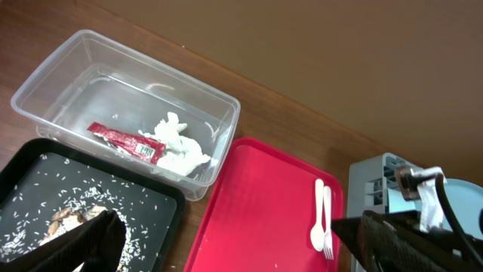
Determine whether the red wrapper at (141, 146) is positioned to the right of the gripper in the frame.
A) No
B) Yes
A
Would the gripper still be short of the red wrapper at (141, 146) after advancing 0.23 meters in the direction it points?
A) No
B) Yes
B
